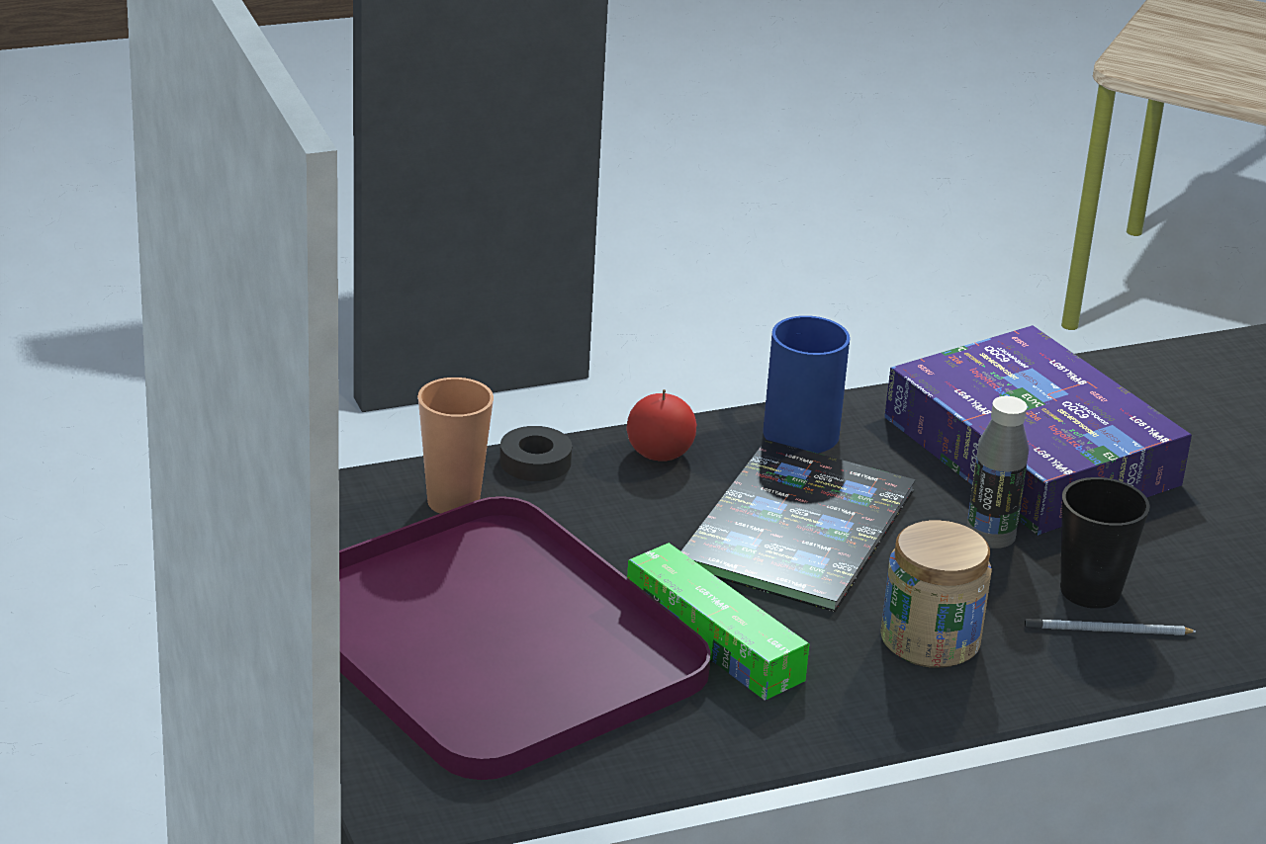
For this image, determine the depth of the jar at pixel column 937, row 594.
2.23 m
What's the depth to the point at column 885, row 738?
2.20 m
I'm checking: the box at pixel column 724, row 622 further than 4 m from the camera?
no
Calculate the distance from the jar at pixel column 937, row 594 to the point at column 568, row 543.
0.34 m
Is the tray at pixel column 505, row 637 at less than 5 m from the camera?
yes
